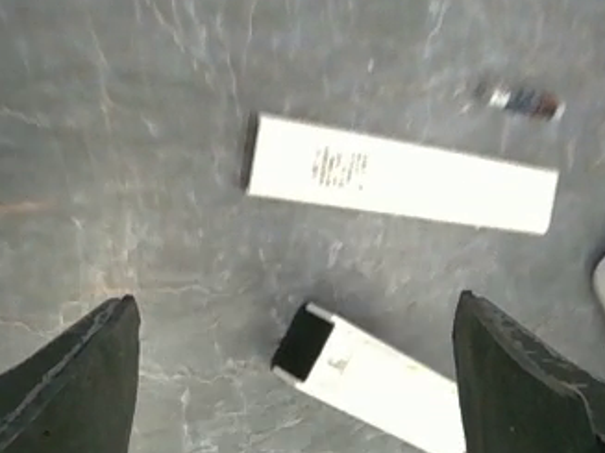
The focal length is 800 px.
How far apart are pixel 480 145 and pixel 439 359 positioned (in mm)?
94

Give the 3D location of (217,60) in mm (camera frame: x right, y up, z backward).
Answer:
(-29, 58, -275)

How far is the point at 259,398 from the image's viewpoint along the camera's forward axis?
0.996ft

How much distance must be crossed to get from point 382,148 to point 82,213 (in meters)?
0.116

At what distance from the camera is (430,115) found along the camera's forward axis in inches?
12.70

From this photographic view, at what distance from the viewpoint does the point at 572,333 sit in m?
0.383

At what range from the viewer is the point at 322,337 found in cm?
28.8

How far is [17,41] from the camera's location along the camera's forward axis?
24.3cm

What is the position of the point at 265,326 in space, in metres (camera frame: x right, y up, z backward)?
(-0.014, -0.037, -0.300)

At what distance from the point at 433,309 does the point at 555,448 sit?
0.817ft

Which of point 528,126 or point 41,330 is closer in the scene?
point 41,330

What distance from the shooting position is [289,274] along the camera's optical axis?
0.302 meters

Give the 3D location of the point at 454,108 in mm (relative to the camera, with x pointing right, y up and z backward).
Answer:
(63, 49, -328)

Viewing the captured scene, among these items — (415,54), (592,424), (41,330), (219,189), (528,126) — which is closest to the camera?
(592,424)

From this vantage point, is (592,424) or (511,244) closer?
(592,424)

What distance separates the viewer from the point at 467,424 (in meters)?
0.138

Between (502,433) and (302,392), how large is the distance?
20.3 cm

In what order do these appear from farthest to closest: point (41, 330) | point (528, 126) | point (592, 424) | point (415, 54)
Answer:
1. point (528, 126)
2. point (415, 54)
3. point (41, 330)
4. point (592, 424)

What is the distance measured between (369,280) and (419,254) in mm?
26

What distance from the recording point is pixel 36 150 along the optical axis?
0.250 metres

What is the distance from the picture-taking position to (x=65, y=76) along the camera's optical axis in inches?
9.90

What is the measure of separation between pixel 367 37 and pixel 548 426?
230 millimetres

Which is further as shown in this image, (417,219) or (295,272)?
(417,219)
